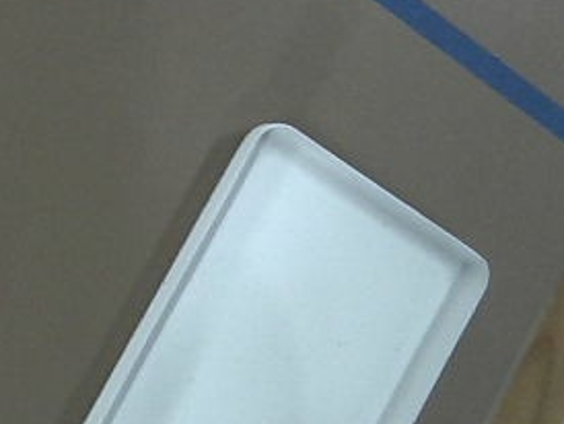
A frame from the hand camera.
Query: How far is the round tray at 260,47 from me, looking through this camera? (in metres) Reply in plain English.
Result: I can't find the round tray in this picture.
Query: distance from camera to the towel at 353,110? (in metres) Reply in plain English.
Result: I don't see any towel in this image.
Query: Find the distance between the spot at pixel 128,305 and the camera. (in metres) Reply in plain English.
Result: That's 0.301 meters.
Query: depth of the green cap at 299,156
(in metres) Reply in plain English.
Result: I'd need a view that shows the green cap, and this one doesn't.
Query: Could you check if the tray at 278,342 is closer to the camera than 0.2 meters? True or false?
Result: false
